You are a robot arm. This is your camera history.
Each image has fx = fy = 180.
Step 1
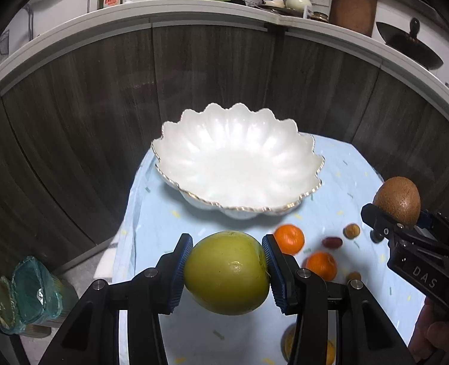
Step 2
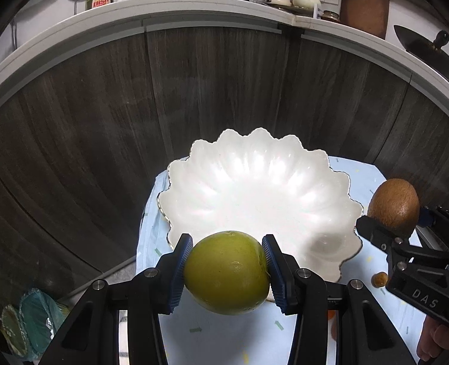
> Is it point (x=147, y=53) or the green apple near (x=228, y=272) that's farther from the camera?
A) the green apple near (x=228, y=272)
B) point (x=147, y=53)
B) point (x=147, y=53)
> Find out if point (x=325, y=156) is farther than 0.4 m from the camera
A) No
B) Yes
A) No
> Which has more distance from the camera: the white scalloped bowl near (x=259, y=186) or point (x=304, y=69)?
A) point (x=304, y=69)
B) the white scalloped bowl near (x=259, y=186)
A) point (x=304, y=69)
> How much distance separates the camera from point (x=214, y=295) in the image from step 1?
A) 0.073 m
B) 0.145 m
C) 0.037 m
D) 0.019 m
A) 0.073 m
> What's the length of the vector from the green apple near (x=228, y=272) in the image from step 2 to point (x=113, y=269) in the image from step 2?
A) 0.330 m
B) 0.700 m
B) 0.700 m
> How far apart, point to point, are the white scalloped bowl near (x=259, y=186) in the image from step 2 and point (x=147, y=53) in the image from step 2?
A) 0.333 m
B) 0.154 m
A) 0.333 m
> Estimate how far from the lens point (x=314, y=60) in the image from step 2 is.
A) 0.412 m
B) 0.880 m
A) 0.412 m
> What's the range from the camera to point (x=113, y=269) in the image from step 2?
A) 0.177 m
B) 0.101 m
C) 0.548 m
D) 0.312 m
C) 0.548 m
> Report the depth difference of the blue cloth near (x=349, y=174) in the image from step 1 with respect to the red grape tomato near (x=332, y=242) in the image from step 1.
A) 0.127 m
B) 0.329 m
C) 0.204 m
A) 0.127 m
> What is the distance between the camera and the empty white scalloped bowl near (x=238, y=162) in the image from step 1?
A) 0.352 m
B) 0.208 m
A) 0.352 m
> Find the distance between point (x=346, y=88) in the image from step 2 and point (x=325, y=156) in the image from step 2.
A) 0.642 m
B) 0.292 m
B) 0.292 m
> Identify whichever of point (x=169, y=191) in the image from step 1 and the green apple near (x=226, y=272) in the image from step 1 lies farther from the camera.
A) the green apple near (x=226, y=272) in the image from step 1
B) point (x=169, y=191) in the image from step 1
B) point (x=169, y=191) in the image from step 1
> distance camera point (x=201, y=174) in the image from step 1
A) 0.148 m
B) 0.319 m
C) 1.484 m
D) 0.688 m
B) 0.319 m
